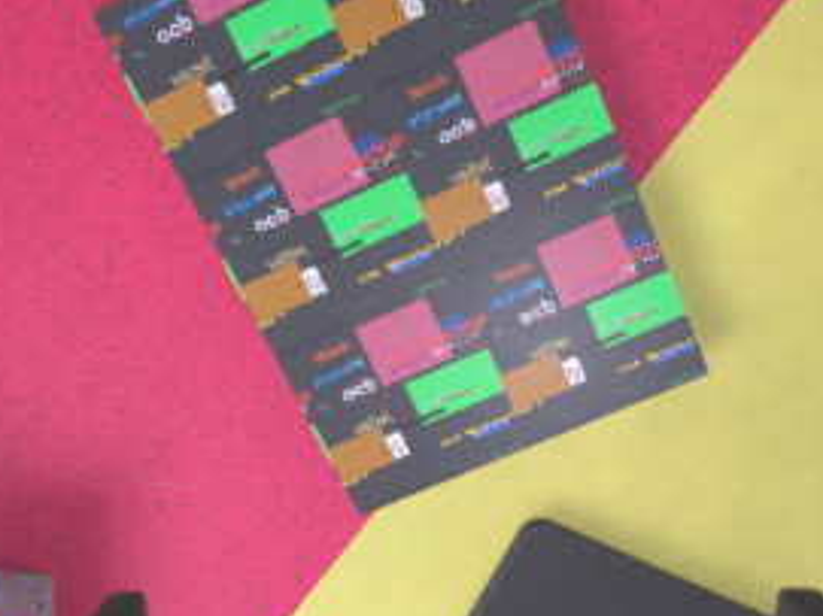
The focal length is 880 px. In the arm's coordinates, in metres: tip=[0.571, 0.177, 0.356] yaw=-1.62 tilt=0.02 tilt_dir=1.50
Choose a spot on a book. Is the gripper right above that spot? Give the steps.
Book: at (411, 168)
Where the gripper would land: (407, 213)
Offset right in the picture: about 0.002 m
Offset up in the picture: about 0.018 m
Picture right, in the arm's axes = (cos(yaw), sin(yaw)) = (cos(-1.62), sin(-1.62)) = (-0.049, -0.999)
Picture up, in the arm's axes = (-sin(yaw), cos(yaw)) = (0.999, -0.049)
Move = offset right * picture right + offset up * picture up = 0.002 * (-0.049, -0.999) + 0.018 * (0.999, -0.049) = (0.018, -0.003) m
New position = tip + move = (0.571, 0.177) + (0.018, -0.003) = (0.589, 0.174) m
Length of the move = sqrt(0.018^2 + (-0.003)^2) = 0.018 m
Lined up (within 0.02 m)? 0.018 < 0.02, so yes
